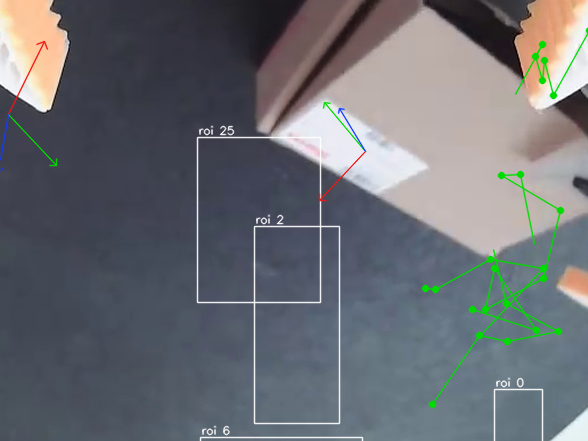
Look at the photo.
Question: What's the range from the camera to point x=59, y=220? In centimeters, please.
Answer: 46.2 cm.

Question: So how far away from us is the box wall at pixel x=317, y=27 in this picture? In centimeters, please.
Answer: 31.9 cm.

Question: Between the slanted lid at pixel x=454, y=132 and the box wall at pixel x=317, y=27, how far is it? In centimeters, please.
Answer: 9.0 cm.

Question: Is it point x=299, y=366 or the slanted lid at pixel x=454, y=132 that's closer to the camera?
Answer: The slanted lid at pixel x=454, y=132.

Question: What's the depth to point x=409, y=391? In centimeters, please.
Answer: 60.4 cm.

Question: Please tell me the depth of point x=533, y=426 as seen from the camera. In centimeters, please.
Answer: 67.6 cm.

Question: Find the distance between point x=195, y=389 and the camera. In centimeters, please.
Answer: 58.4 cm.

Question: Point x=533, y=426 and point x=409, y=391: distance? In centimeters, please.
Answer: 20.8 cm.

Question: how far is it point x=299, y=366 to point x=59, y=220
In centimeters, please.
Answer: 25.5 cm.

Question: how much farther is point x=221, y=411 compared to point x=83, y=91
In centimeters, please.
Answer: 20.7 cm.

